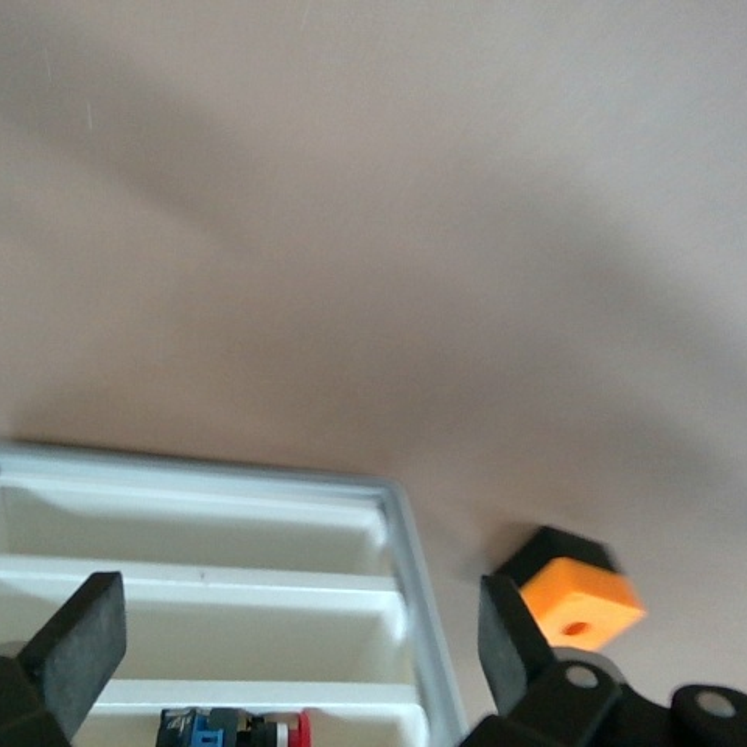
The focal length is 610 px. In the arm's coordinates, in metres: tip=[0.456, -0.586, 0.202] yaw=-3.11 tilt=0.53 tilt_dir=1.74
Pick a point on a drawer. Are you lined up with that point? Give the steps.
Drawer: pixel (181, 615)
Spot straight below the gripper: (286, 274)
Error right in the picture ≈ -0.077 m
Error up in the picture ≈ -0.175 m
Picture right, in the arm's axes = (cos(yaw), sin(yaw)) = (cos(-3.11), sin(-3.11)) = (-1.000, -0.032)
Picture up, in the arm's axes = (-sin(yaw), cos(yaw)) = (0.032, -1.000)
Move = error right * picture right + error up * picture up = -0.077 * (-1.000, -0.032) + (-0.175) * (0.032, -1.000) = (0.071, 0.177) m
Goal = tip + move = (0.456, -0.586) + (0.071, 0.177) = (0.527, -0.409) m
Length of the move = sqrt(0.071^2 + 0.177^2) = 0.191 m
Lined up (within 0.02 m)? 0.191 >= 0.02, so no
